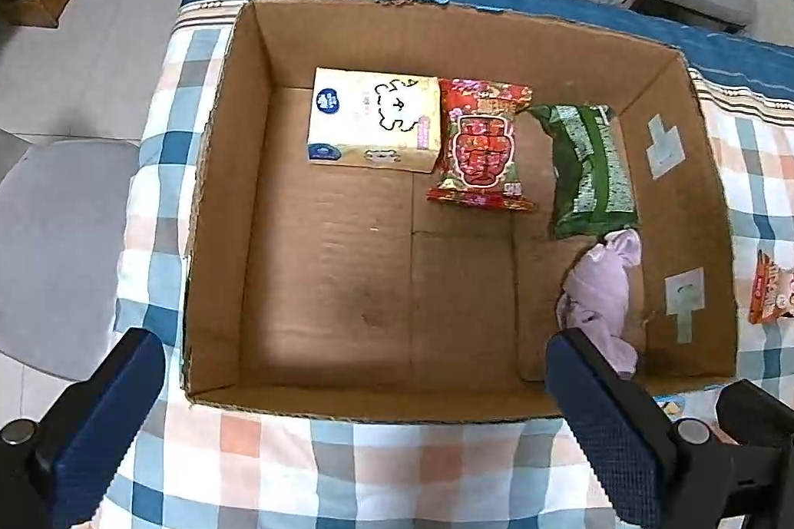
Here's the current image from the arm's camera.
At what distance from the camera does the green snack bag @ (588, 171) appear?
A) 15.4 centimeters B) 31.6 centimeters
B)
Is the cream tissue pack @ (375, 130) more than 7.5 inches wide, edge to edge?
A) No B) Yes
A)
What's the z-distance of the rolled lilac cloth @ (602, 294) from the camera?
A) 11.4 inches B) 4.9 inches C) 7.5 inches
A)
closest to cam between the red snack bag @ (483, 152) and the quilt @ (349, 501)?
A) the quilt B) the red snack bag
A)
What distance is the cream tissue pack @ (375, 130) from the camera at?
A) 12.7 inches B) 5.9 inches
A)
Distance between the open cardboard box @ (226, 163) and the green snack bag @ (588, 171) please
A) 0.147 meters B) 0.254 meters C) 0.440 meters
B)
